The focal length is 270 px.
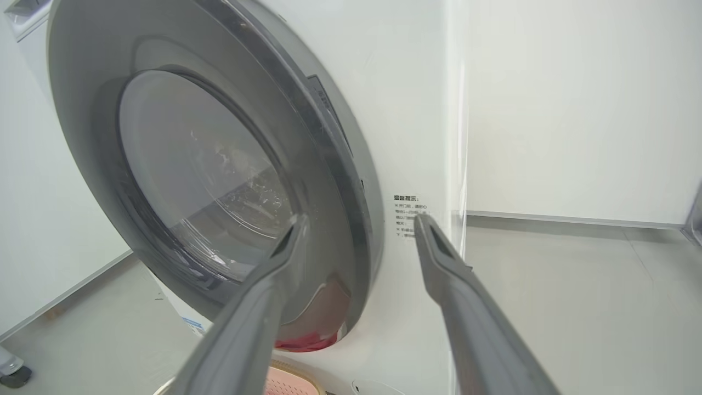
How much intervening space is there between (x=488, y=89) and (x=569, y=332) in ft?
1.907

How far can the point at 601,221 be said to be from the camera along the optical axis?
0.692 metres

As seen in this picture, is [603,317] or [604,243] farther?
[604,243]

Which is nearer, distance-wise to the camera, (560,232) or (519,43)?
(519,43)

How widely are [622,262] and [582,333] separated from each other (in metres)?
0.274

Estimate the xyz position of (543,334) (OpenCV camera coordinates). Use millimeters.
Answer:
(396, 239, 536)

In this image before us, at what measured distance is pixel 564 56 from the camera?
56.2cm

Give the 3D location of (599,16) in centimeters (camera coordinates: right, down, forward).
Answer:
(49.9, -40.5, 50.1)

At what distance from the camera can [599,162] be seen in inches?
24.56

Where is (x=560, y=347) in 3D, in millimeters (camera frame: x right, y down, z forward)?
(409, 252, 505)

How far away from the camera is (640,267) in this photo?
0.614m

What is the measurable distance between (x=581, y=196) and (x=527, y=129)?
22.8 centimetres

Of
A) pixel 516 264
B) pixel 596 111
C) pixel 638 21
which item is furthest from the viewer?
pixel 516 264

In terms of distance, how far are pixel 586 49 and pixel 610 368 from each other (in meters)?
0.632

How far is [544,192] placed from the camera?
72.0cm

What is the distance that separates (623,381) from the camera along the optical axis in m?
0.427

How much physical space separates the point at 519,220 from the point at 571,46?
1.644ft

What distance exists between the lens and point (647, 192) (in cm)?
60.1

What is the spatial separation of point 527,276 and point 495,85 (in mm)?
487

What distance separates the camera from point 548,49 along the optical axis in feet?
1.869

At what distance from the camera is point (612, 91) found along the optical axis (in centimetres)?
54.9

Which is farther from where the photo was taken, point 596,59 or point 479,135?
point 479,135

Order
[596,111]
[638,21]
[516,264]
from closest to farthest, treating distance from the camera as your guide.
[638,21], [596,111], [516,264]
